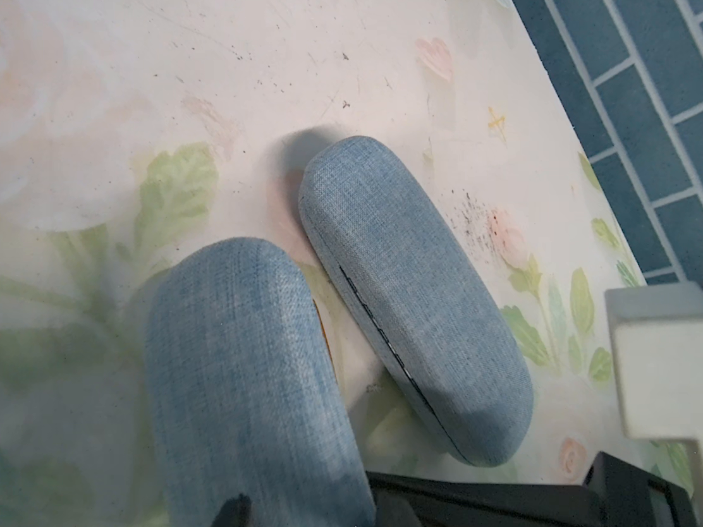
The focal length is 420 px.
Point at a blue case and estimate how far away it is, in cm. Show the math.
Location: (399, 270)
Opposite edges: (324, 150), (514, 451)
Apparent size = sqrt((514 - 324)**2 + (451 - 150)**2) = 356 px
Actual size ~ 15.2 cm
Depth = focal length * actual size / apparent size = 420 * 15.2 / 356 = 17.9 cm
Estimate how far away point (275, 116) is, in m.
0.21
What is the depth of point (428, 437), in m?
0.21
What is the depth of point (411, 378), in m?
0.19
